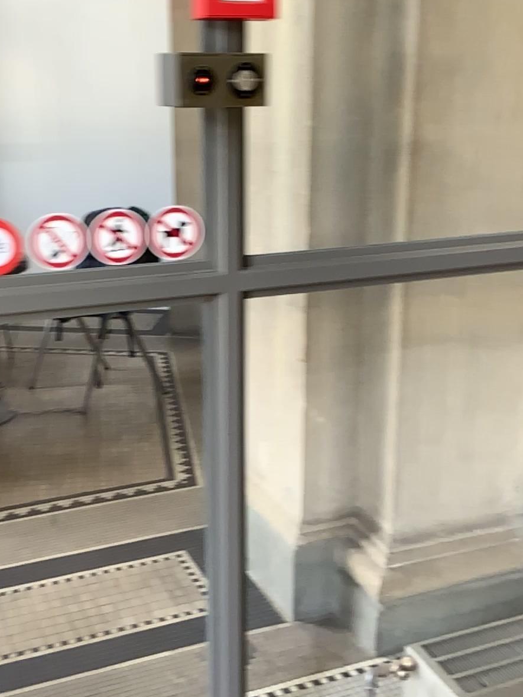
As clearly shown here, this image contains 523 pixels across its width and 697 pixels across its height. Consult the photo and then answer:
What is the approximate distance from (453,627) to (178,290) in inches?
54.6

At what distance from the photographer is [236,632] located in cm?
201

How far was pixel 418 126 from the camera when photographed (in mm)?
2330

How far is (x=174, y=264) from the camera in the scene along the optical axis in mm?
1702

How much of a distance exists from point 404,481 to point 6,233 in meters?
1.37

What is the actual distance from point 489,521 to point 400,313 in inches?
28.2

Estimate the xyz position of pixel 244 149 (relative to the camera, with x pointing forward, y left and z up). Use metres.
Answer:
(2.49, 0.04, 0.53)

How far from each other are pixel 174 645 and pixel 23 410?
196cm

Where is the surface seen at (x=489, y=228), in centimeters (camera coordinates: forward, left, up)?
(247, -59, 31)

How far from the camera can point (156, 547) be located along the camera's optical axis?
10.2ft

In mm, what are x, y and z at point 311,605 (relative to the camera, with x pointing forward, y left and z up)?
(2766, -146, -748)

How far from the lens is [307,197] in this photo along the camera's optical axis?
2458mm

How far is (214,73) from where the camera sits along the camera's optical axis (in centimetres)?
153

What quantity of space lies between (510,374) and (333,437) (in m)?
0.52

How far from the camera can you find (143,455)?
12.6 feet

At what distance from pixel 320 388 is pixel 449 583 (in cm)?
66

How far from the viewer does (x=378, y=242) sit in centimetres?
242

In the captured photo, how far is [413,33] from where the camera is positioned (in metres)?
2.25
